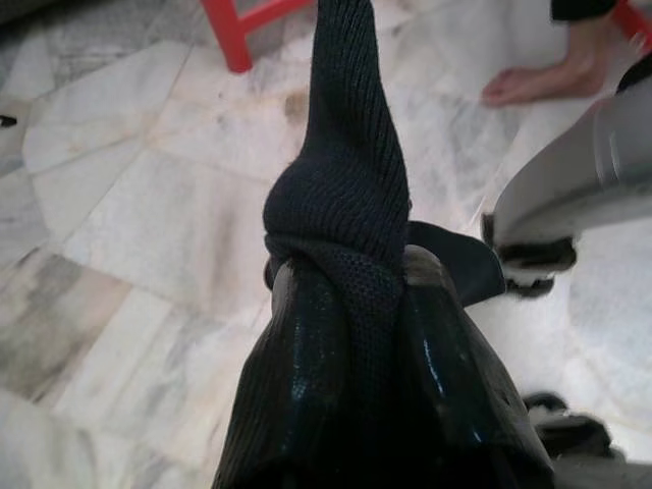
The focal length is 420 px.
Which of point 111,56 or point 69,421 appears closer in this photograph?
point 69,421

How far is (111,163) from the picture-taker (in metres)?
0.98

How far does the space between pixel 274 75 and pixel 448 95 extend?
404 millimetres

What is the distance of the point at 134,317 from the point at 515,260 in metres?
0.76

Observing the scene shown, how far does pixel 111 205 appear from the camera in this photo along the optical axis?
952 mm

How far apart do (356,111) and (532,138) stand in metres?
0.90

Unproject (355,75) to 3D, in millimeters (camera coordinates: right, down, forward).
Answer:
(5, -30, 75)

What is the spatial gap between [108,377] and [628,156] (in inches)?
36.83

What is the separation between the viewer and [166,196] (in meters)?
0.93

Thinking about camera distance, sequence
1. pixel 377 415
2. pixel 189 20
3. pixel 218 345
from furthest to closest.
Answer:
pixel 189 20 → pixel 218 345 → pixel 377 415

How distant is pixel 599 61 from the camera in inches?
31.82

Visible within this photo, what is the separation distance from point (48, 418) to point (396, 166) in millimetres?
1051

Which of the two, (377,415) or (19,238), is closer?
(377,415)

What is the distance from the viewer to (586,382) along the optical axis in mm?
697

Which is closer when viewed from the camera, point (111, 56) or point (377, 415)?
point (377, 415)

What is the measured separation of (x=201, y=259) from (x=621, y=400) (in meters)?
0.81

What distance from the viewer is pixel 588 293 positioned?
737mm

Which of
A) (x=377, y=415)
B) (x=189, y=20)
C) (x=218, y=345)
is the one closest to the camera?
(x=377, y=415)

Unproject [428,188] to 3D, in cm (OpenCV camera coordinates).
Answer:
(20.2, -11.2, 84.9)

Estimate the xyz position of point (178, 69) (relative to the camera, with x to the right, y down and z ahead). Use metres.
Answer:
(-0.376, -0.432, 1.021)

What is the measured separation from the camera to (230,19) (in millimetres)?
887

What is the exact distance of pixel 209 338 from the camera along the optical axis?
0.83 metres

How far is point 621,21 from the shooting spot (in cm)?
83.7
